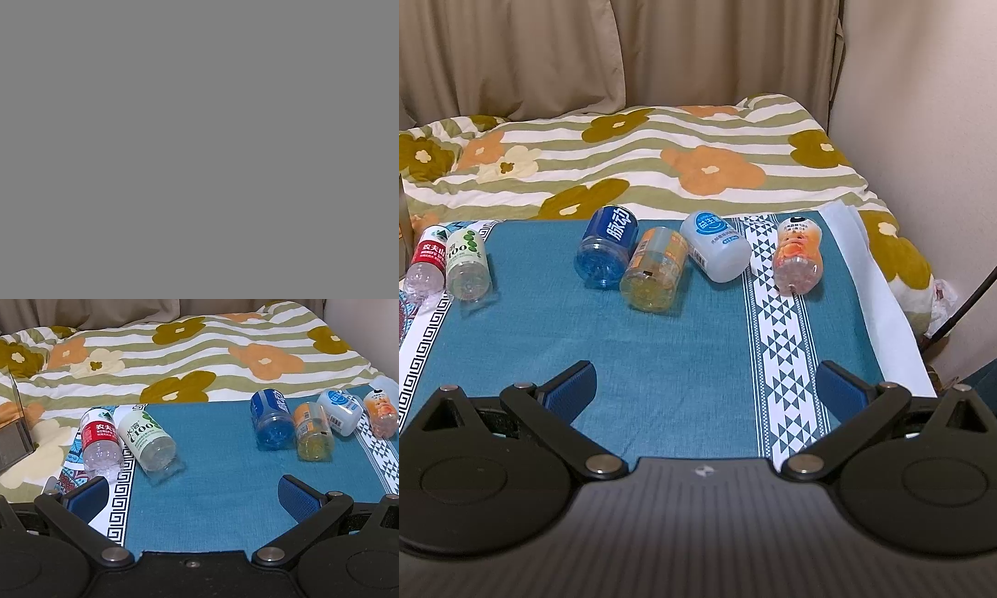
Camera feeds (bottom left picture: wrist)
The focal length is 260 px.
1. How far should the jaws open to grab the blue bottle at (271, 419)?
6.1 centimeters
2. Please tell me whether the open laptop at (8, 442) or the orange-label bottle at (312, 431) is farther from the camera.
The open laptop
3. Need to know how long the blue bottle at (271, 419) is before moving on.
10.3 centimeters
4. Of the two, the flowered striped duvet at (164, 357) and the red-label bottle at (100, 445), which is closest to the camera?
The red-label bottle
